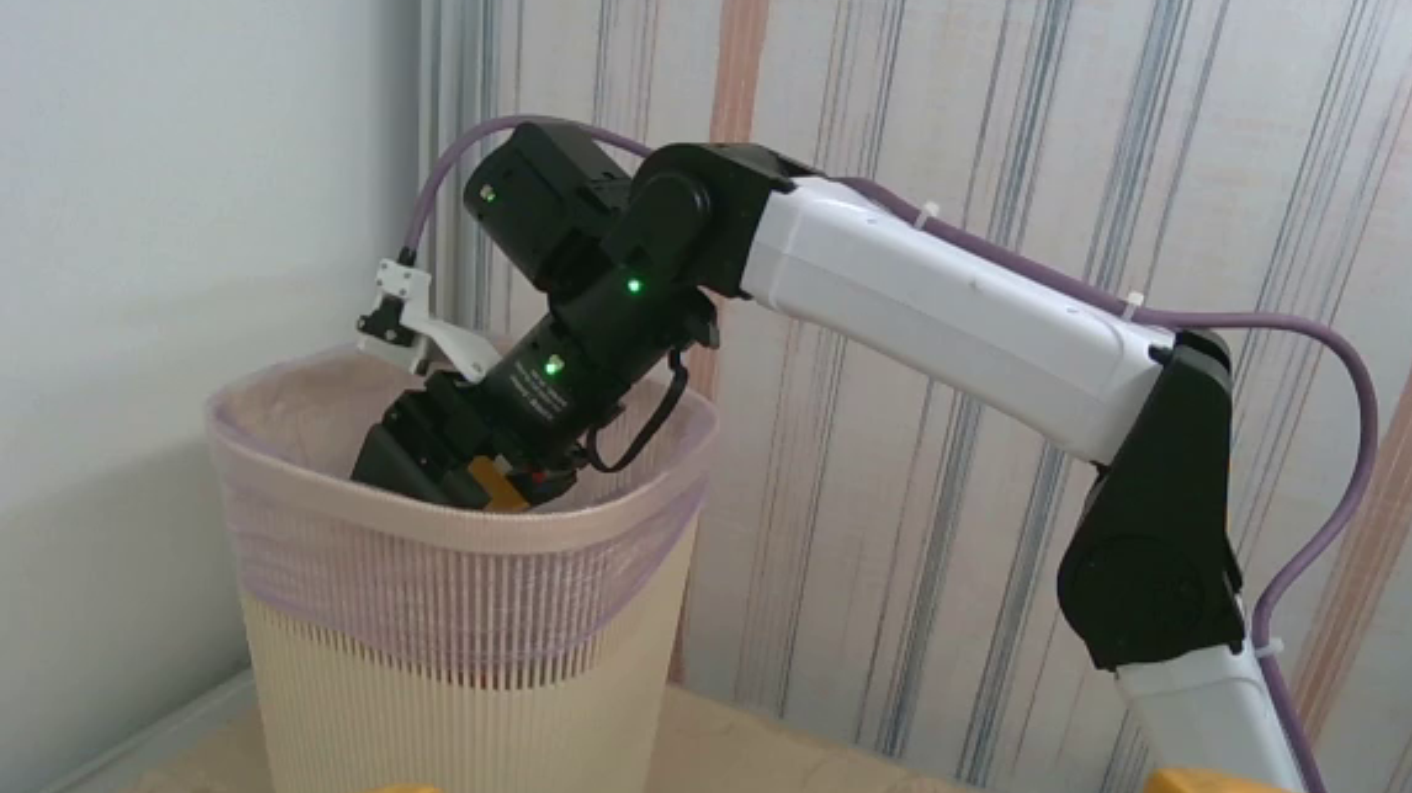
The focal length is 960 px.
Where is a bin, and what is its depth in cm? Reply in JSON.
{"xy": [474, 656], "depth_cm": 46.3}
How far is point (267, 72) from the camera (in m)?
0.718
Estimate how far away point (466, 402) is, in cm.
46.1
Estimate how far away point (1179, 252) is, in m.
0.669
